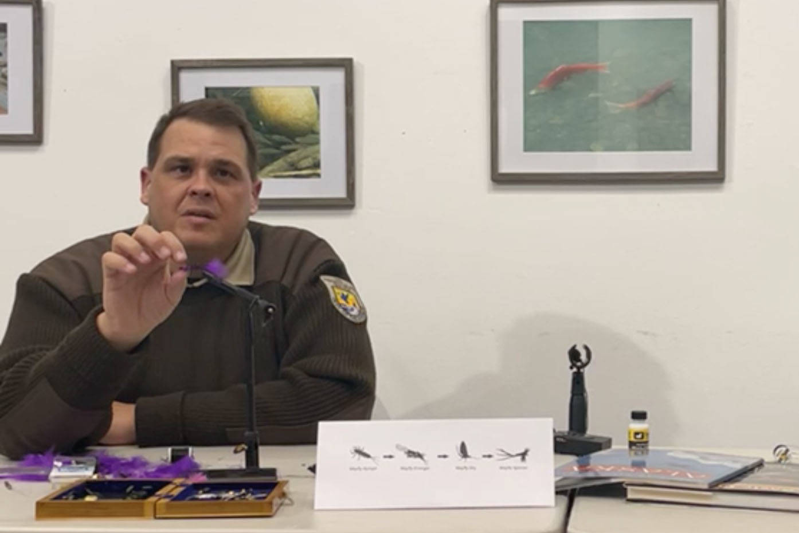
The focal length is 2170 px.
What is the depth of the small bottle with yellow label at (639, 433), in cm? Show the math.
Endpoints: (638, 410), (638, 450)
True span ≈ 5.8 cm
Span in pixels = 450 - 410 = 40 px
Depth = focal length × true span / span in pixels = 2170 × 5.8 / 40 = 314.6 cm
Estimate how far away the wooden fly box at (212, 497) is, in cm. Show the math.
Endpoints: (157, 500), (285, 499)
True span ≈ 16.8 cm
Span in pixels = √((285 - 157)² + (500 - 499)²) = 128 px
Depth = focal length × true span / span in pixels = 2170 × 16.8 / 128 = 284.8 cm
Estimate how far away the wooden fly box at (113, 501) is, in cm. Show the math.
Endpoints: (35, 501), (158, 499)
True span ≈ 16.0 cm
Span in pixels = √((158 - 35)² + (501 - 499)²) = 123 px
Depth = focal length × true span / span in pixels = 2170 × 16.0 / 123 = 282.3 cm
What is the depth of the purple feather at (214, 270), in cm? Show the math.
Endpoints: (202, 270), (227, 270)
True span ≈ 3.6 cm
Span in pixels = 227 - 202 = 25 px
Depth = focal length × true span / span in pixels = 2170 × 3.6 / 25 = 312.5 cm
